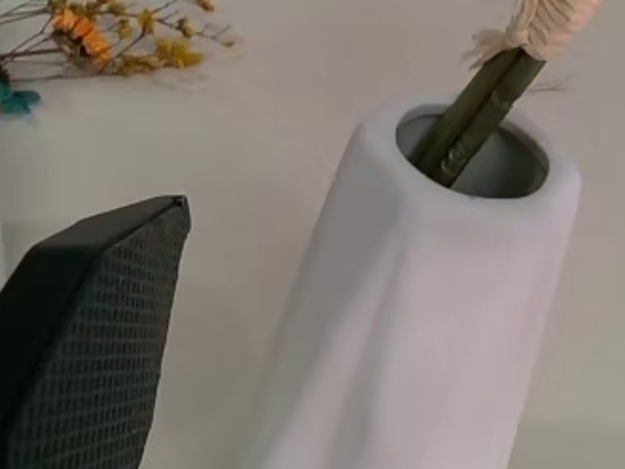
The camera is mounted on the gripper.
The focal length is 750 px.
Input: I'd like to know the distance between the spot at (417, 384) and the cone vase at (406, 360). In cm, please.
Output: I'd say 0.7 centimeters.
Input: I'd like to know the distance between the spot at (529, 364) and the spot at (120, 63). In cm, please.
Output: I'd say 30.5 centimeters.
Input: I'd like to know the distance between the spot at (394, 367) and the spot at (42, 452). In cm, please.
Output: I'd say 10.3 centimeters.
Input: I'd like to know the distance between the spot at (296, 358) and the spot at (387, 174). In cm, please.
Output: I'd say 5.7 centimeters.
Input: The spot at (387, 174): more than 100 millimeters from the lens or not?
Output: yes
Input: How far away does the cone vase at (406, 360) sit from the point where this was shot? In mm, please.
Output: Approximately 159 millimeters.
